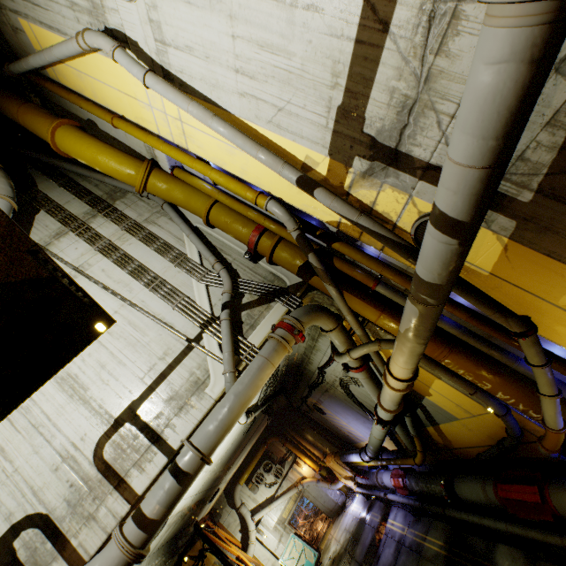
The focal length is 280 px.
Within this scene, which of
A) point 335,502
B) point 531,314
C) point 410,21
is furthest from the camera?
point 335,502

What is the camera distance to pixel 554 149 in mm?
2953

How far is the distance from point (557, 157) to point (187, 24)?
5.37 meters

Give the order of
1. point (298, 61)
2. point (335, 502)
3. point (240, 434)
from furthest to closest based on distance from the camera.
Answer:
1. point (335, 502)
2. point (240, 434)
3. point (298, 61)

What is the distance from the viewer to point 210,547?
13.4m

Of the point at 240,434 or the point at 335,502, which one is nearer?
the point at 240,434

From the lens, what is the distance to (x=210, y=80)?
4922 mm

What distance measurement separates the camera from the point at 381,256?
6.02 meters

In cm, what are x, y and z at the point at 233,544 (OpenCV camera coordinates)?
(-315, 1675, 1814)

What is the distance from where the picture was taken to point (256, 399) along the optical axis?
400 inches

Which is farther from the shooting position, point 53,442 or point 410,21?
point 53,442

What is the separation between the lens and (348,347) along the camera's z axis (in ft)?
24.3

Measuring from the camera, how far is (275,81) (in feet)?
13.9

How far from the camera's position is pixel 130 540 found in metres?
4.25

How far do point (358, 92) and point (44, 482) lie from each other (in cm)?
807

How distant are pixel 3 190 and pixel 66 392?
5.38m

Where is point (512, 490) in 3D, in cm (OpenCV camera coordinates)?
(526, 475, 648)

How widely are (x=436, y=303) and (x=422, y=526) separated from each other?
36.0 feet

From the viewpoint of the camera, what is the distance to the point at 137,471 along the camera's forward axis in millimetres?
5184

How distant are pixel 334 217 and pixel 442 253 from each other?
8.39 feet

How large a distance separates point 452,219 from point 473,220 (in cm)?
19

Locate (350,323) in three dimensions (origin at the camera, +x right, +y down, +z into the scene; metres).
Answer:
(1.66, 0.98, 6.93)

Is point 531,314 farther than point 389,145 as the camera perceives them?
Yes
